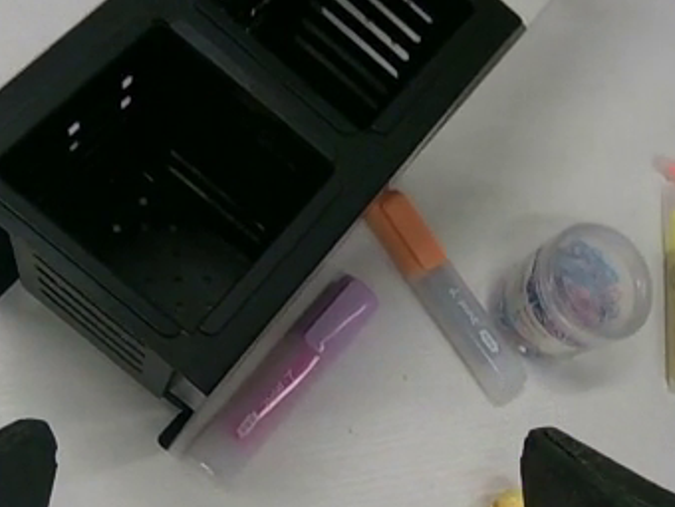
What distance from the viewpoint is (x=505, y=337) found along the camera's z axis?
39.5cm

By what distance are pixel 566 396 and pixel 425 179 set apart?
13.5 centimetres

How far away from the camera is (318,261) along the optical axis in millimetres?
241

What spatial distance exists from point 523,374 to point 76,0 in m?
0.290

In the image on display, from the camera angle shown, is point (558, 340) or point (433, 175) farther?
point (433, 175)

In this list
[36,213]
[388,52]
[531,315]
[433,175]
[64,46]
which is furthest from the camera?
[433,175]

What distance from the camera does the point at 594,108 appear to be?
0.473m

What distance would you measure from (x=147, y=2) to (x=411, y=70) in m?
0.121

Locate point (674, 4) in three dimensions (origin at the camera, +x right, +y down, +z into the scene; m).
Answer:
(0.215, -0.157, 0.523)

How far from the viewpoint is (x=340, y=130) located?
0.850ft

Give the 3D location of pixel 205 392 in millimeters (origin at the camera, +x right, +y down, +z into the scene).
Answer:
(-37, 39, 216)

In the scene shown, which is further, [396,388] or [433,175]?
[433,175]

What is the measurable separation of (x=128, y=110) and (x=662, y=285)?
1.019 feet

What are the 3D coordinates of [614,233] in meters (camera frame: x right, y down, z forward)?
(0.133, -0.009, 0.381)

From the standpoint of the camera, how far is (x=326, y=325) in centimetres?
35.8

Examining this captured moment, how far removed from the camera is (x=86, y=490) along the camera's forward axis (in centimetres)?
31.4

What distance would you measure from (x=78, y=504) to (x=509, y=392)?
0.211 metres

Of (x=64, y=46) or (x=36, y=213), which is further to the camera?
(x=64, y=46)

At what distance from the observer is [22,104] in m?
0.231

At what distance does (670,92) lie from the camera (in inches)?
19.52

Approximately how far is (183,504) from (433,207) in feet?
0.650

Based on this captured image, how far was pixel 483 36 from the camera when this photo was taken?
0.293 m

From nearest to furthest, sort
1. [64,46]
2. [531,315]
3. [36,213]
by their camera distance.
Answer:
1. [36,213]
2. [64,46]
3. [531,315]
